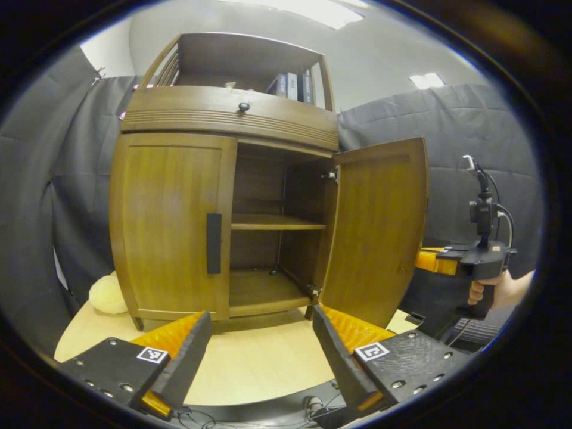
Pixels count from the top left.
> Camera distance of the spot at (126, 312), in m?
0.342 m
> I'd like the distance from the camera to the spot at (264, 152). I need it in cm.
46.7 cm
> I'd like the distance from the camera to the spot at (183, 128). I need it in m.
0.301 m
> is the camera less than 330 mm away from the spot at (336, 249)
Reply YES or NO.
NO
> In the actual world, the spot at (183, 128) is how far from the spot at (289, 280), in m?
0.636 m
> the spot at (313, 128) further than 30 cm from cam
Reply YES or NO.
YES
